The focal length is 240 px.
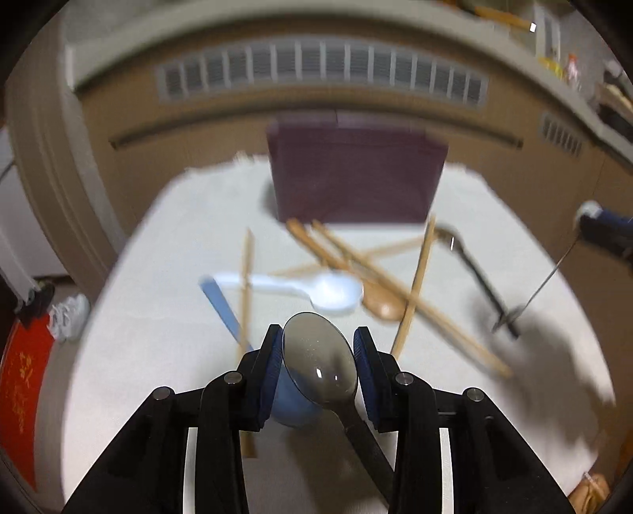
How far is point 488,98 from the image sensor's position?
0.303 metres

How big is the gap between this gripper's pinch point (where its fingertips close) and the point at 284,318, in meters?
0.048

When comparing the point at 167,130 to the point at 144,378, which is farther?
the point at 167,130

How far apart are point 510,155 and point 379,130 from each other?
0.450m

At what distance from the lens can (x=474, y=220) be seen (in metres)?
0.270

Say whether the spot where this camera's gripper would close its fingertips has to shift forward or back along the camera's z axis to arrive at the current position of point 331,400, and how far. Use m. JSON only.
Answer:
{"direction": "back", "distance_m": 0.044}

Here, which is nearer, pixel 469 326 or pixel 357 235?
pixel 469 326

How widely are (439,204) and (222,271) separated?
27.8cm

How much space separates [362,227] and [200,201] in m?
0.213

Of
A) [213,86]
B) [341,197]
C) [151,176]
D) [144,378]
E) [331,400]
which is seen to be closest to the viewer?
[331,400]

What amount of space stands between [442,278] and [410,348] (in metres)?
0.083

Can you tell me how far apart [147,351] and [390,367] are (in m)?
0.172

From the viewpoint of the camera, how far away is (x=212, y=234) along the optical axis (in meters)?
0.241

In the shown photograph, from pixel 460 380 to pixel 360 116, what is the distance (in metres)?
0.404

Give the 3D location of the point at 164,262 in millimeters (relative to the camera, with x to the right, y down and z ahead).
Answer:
(-155, -4, 211)

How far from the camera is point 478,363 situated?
0.140m

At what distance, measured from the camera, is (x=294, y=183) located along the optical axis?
9.53 inches

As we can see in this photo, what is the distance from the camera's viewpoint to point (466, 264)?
214 millimetres

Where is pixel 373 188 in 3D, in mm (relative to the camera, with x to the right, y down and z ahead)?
(60, -84, 249)

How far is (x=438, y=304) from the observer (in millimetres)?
180

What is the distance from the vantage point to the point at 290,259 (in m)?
0.216

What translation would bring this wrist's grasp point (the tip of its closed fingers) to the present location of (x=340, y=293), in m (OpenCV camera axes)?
(0.018, -0.013, 0.058)

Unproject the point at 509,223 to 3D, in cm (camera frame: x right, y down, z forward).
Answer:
(28.5, -6.4, 27.5)

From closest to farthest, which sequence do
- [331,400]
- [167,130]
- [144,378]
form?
[331,400]
[144,378]
[167,130]

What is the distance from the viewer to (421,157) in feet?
0.725

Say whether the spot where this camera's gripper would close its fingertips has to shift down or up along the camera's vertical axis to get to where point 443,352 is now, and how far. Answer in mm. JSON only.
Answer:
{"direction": "down", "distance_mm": 27}

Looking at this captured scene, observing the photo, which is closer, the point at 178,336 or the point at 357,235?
the point at 178,336
